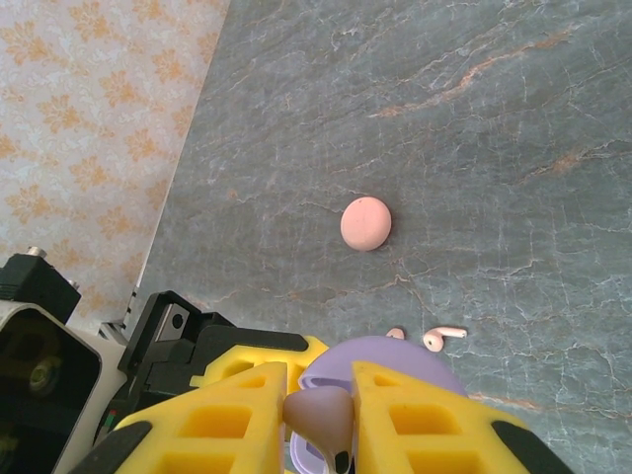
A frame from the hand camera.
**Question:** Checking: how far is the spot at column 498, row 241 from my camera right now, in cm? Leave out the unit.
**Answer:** 28.7

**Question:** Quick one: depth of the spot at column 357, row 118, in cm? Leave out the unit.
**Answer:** 40.1

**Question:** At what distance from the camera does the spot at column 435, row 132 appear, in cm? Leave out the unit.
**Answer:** 33.9

